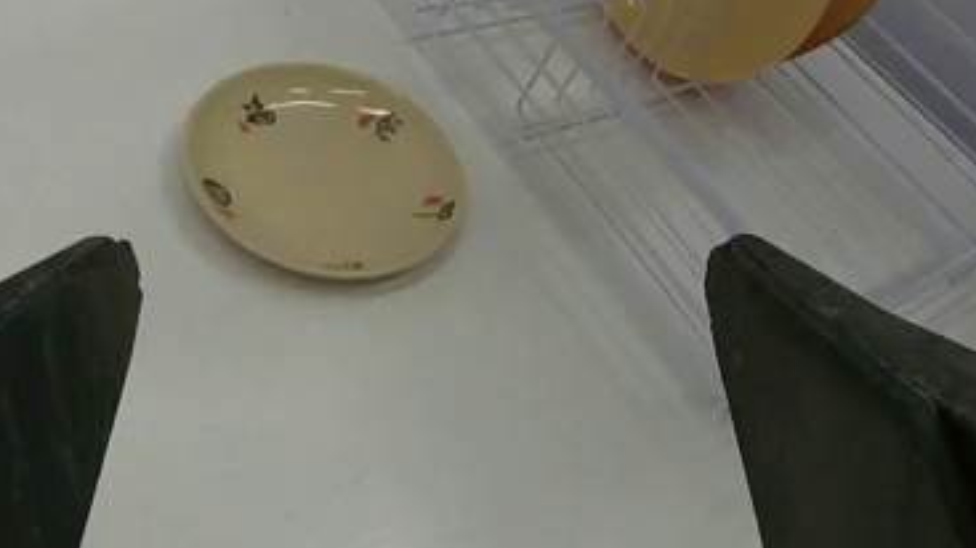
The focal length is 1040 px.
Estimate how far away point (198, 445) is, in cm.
42.9
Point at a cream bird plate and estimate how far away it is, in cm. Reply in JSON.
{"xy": [315, 163], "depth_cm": 55.9}
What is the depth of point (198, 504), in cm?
41.2
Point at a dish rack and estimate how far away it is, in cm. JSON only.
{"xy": [889, 155], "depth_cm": 75.5}
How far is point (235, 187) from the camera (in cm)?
52.9
